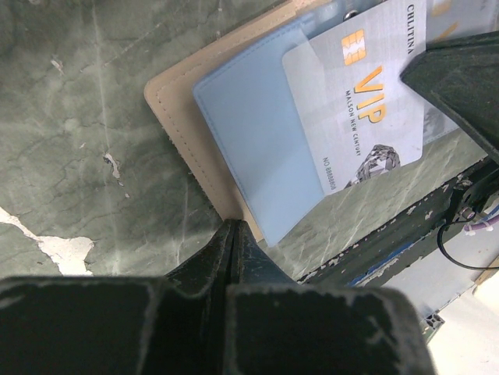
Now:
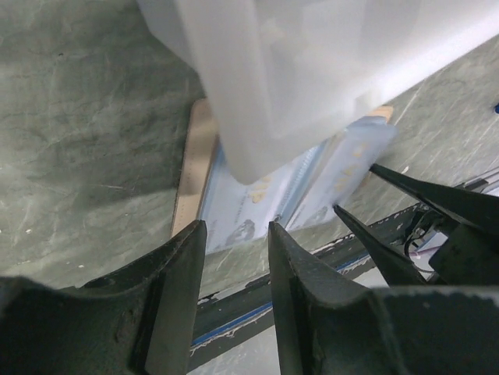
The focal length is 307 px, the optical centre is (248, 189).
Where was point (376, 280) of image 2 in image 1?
[426, 271]
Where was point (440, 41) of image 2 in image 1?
out of view
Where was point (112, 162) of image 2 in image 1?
out of view
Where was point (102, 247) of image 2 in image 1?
out of view
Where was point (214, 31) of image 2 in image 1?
out of view
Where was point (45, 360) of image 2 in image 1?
on the gripper
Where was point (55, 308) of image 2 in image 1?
on the gripper
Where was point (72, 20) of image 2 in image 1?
out of view
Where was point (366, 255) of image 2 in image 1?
[382, 264]
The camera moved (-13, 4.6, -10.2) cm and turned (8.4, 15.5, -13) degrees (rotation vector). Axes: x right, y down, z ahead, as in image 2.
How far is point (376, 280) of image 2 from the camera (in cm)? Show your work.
In image 1: (426, 271)
Lens distortion: small
With the camera's turn undone = (426, 271) rotated by (-8.4, -15.5, 13) degrees = (309, 338)
Parallax in x = 309 - 376 = -67 px
Pixels from centre = 309 - 248 = 61 px
Depth = (focal length * move right - pixels from centre * move ahead) / parallax = (307 * (-13) - 61 * (-10.2)) / (-67) = (-3991 - (-622.2)) / (-67) = -3368.8 / (-67) = 50.3 cm
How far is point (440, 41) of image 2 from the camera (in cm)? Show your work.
In image 1: out of view, so can't triangulate
Depth by eye ≈ 7.5 cm
